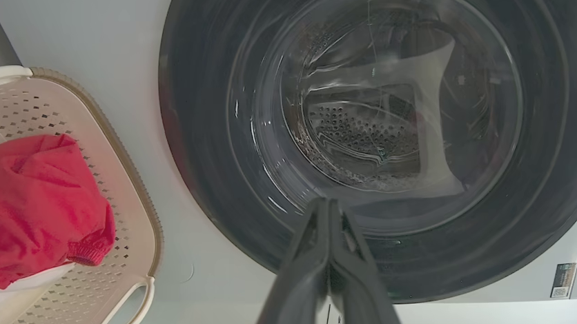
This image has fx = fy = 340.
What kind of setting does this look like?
It looks like a laundry area, right in front of a white front-loading machine.

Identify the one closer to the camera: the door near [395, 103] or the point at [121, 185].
That's the door near [395, 103].

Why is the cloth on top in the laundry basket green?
It isn't green; the cloth on top in the basket is bright red.

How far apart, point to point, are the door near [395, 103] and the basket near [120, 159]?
Approximately 33.4 cm.

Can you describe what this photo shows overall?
A gripper points toward the round, dark-rimmed door of a front-loading washing machine, and the perforated metal drum can be seen through the glass. To the left is a pale perforated laundry basket holding a bright red cloth item and something white.

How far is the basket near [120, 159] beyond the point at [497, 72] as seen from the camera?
11.2 cm behind.

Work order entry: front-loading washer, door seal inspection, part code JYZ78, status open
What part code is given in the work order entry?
The part code given is JYZ78.

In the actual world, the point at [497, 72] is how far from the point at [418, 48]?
I get 8.4 cm.

